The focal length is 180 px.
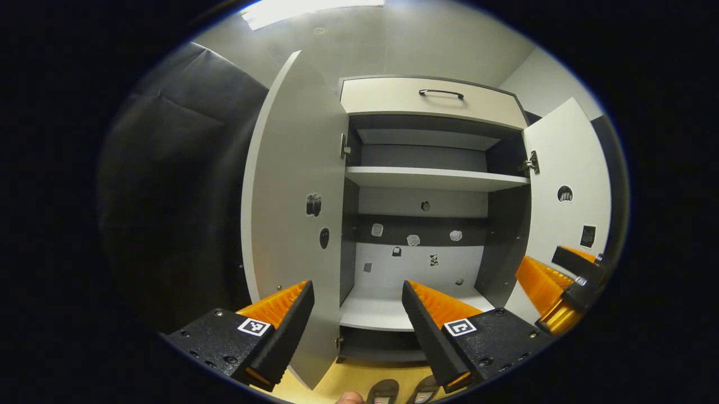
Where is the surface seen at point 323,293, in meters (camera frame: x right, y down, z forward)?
(-0.066, 0.189, 0.295)

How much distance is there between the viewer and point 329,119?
11.30 inches

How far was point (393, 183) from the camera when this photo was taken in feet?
1.669

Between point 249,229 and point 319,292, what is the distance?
8.33 inches

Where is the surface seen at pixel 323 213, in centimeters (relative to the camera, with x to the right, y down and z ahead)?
(-6.0, 1.7, 29.3)

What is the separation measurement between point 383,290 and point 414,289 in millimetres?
524

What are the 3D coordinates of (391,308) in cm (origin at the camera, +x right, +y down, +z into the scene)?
(9.5, 35.4, 44.7)

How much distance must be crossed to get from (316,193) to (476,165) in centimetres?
60.3

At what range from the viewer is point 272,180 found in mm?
161

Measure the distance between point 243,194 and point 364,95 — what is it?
0.408 m

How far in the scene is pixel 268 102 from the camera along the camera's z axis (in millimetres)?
138

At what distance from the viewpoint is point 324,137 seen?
274mm

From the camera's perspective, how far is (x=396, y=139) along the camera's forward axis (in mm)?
547

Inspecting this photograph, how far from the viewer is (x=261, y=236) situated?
14.7 cm

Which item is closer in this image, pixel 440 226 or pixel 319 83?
pixel 319 83

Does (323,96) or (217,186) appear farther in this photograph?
(217,186)

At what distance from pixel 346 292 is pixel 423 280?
270 millimetres

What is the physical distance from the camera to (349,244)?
0.523 metres

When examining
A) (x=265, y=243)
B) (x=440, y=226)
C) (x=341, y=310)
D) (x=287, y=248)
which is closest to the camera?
(x=265, y=243)

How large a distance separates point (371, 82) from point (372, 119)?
0.128 metres

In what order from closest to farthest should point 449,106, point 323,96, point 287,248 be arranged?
point 287,248 < point 323,96 < point 449,106

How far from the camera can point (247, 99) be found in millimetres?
519
